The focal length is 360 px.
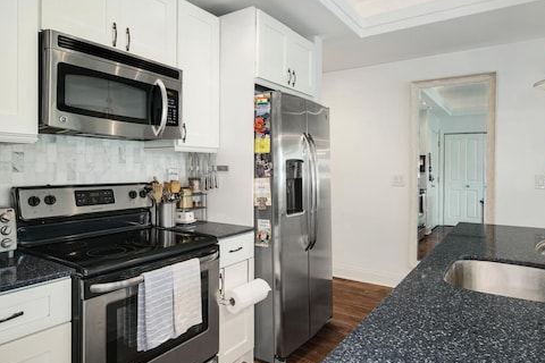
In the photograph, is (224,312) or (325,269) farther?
(325,269)

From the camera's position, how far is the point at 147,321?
1.54m

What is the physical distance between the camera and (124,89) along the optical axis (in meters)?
1.88

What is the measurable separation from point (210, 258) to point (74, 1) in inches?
54.8

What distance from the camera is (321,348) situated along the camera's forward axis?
2.61 m

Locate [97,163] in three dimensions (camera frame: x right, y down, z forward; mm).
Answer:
(-1020, -103, 2113)

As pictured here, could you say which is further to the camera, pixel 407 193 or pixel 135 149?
pixel 407 193

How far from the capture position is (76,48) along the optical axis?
165 cm

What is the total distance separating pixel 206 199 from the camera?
8.61 ft

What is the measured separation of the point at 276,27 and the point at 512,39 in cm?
218

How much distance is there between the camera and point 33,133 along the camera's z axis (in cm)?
155

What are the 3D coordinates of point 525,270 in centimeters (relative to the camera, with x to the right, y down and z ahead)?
(106, 37, 154)

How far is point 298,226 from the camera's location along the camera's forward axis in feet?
8.16

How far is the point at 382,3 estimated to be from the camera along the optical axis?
10.1ft

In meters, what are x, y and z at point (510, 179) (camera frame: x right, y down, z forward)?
(2.17, -0.02, 3.32)

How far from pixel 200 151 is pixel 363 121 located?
231 cm

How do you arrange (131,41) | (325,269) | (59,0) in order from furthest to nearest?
(325,269)
(131,41)
(59,0)

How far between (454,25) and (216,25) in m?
1.88

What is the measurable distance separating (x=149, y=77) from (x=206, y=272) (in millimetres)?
1094

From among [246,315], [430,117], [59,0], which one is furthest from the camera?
[430,117]

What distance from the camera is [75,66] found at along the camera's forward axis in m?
1.63

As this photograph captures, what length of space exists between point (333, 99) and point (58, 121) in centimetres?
326
